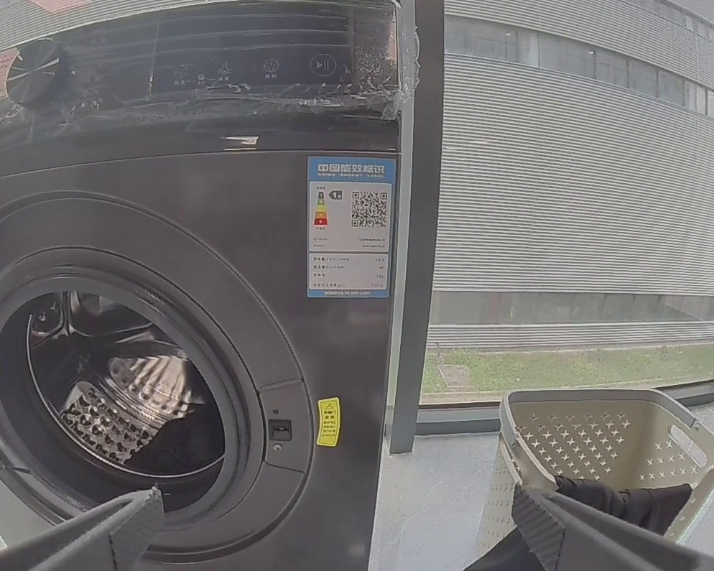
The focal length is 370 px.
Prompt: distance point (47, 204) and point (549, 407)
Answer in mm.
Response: 805 mm.

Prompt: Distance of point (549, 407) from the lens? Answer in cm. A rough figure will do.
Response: 65 cm.

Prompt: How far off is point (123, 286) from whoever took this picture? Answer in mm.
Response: 289 mm.

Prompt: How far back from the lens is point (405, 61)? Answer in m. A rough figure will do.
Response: 0.26 m.

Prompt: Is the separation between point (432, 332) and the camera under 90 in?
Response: Yep.

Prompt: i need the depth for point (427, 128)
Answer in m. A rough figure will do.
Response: 0.77 m.

